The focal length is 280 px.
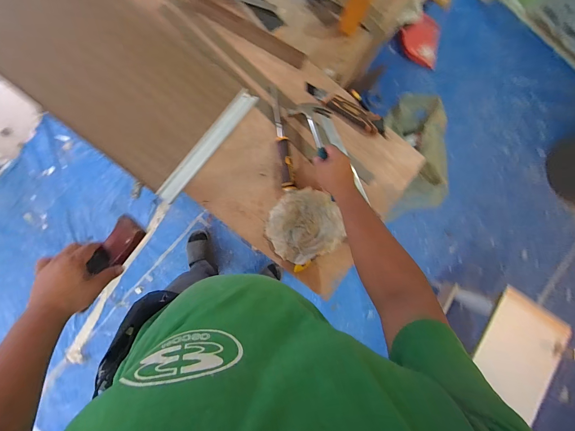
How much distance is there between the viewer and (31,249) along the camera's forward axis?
48.49 inches

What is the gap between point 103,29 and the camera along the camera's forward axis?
62.5 cm

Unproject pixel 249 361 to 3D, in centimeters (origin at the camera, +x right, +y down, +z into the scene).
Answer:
(-3.3, 12.7, 24.4)

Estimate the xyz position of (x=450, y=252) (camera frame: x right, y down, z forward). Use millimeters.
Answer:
(879, 197, 1508)

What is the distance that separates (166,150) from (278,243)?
325 mm

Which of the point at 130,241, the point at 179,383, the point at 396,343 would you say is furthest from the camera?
the point at 130,241

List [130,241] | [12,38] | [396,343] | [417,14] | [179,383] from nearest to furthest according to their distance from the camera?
1. [179,383]
2. [396,343]
3. [130,241]
4. [12,38]
5. [417,14]

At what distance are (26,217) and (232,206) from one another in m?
1.174

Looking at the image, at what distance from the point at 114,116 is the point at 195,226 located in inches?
30.62

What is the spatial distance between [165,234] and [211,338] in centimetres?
117.6

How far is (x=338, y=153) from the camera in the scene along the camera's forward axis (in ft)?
1.934

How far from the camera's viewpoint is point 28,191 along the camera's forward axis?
4.142ft

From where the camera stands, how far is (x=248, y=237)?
2.139 feet

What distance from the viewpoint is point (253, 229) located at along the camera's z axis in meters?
0.653

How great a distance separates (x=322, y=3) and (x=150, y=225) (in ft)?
3.679

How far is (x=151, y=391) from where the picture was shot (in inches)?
8.19

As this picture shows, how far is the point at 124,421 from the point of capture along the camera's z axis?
0.190 meters

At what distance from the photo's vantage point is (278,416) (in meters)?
0.195

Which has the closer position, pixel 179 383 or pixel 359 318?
pixel 179 383

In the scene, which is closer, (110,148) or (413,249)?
(110,148)

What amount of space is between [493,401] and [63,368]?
1.579 metres

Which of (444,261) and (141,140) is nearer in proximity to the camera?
(141,140)

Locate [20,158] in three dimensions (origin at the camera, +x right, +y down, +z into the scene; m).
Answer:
(-1.216, -0.259, 1.274)
